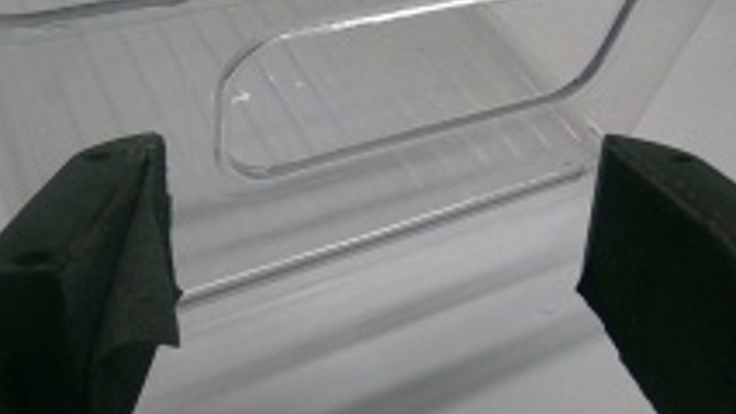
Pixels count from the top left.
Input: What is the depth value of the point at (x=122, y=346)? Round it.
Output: 8cm
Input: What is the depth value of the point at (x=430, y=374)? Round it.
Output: 16cm
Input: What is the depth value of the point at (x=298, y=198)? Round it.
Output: 18cm
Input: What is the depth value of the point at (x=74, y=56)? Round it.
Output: 10cm
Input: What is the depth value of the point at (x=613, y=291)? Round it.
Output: 10cm
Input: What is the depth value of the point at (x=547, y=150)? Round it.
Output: 21cm
